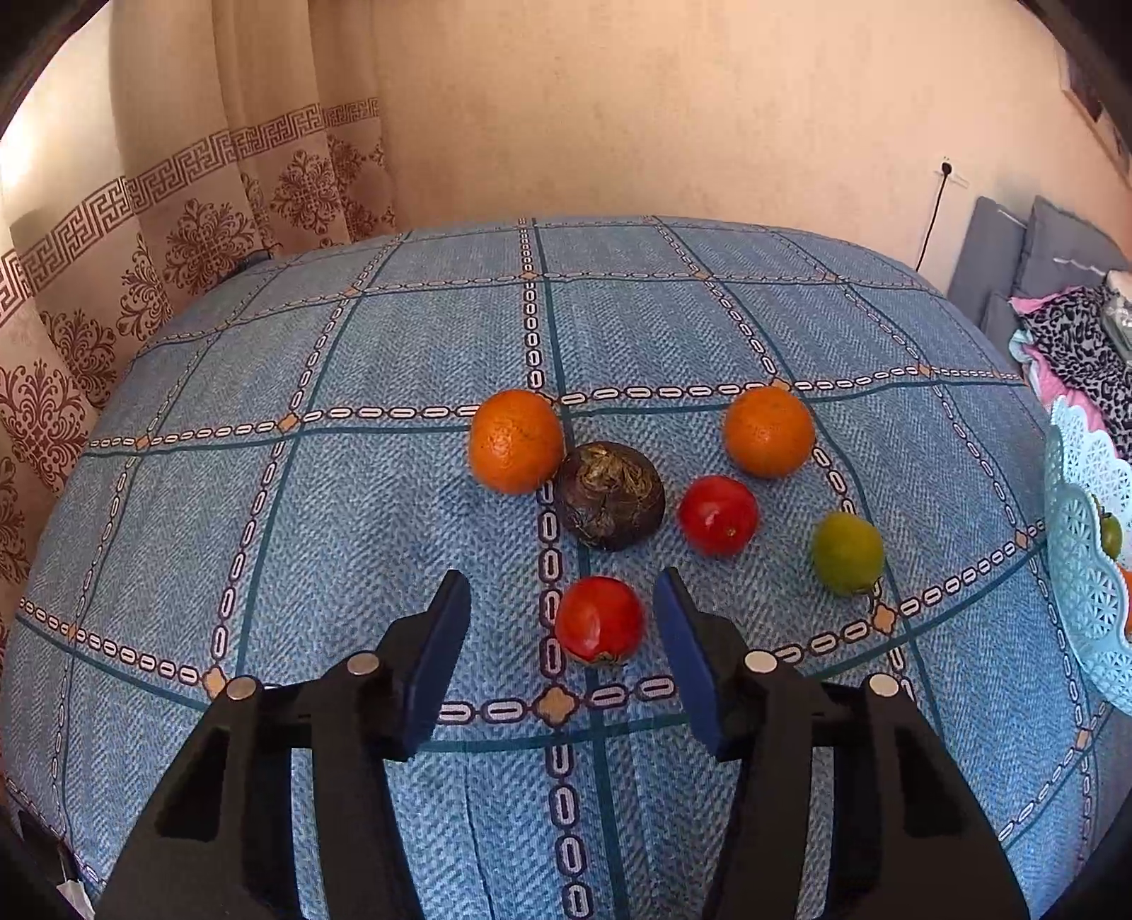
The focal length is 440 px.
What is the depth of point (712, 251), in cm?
32.6
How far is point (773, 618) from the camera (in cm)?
13.2
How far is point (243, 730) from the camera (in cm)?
4.9
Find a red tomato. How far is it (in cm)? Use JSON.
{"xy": [717, 515], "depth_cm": 13.7}
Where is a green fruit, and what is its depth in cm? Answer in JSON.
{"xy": [847, 544], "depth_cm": 12.5}
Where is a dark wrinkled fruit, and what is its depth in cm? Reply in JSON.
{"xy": [607, 487], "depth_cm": 14.3}
